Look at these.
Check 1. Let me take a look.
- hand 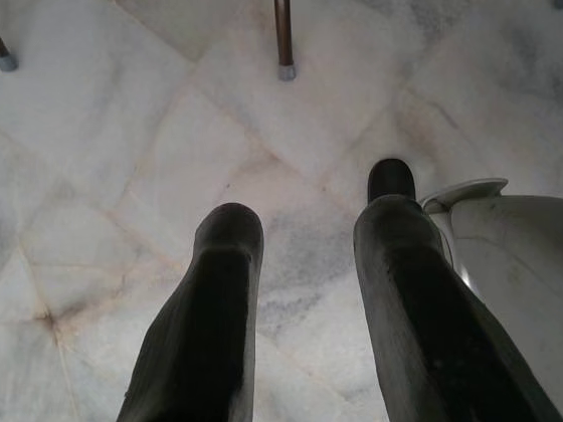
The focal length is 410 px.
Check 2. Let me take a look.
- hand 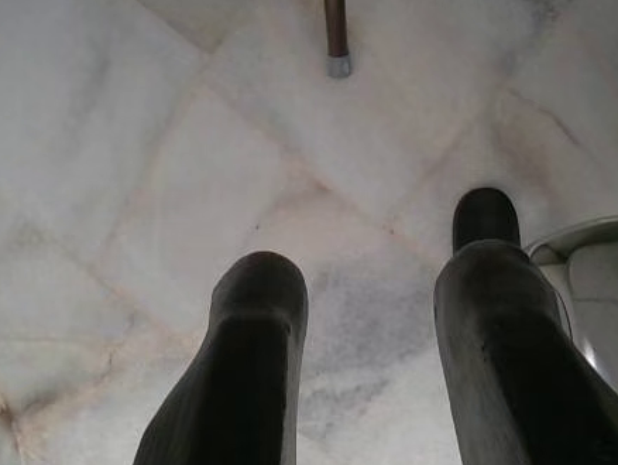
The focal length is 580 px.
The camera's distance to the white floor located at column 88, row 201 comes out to 63.1 centimetres.
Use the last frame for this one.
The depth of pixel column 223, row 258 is 61.3 centimetres.
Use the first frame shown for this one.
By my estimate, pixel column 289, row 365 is 62.1 centimetres from the camera.
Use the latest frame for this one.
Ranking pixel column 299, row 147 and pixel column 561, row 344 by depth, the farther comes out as pixel column 299, row 147.
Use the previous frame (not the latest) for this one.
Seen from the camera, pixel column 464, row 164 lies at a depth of 57.7 centimetres.
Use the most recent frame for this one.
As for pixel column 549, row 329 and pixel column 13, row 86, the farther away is pixel column 13, row 86.
